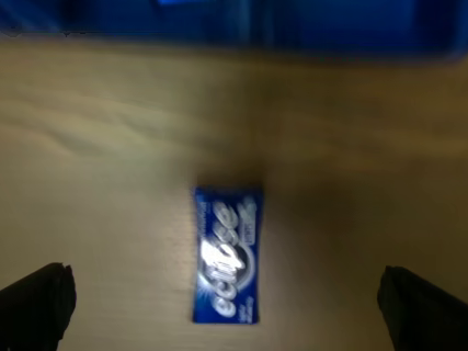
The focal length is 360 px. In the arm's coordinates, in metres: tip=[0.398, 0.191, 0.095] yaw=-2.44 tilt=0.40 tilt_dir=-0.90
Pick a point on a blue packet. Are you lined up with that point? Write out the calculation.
Blue packet: pixel (228, 208)
Spot straight below the gripper: (230, 203)
Offset right in the image: about -0.001 m
Offset up in the image: about -0.003 m
Image right, in the arm's axes = (cos(yaw), sin(yaw)) = (cos(-2.44), sin(-2.44)) = (-0.764, -0.645)
Image up, in the arm's axes = (-sin(yaw), cos(yaw)) = (0.645, -0.764)
Move = offset right * image right + offset up * image up = -0.001 * (-0.764, -0.645) + (-0.003) * (0.645, -0.764) = (-0.001, 0.003) m
Goal = tip + move = (0.398, 0.191) + (-0.001, 0.003) = (0.397, 0.194) m
Length of the move = sqrt((-0.001)^2 + 0.003^2) = 0.003 m
Lined up (within 0.02 m)? 0.003 < 0.02, so yes
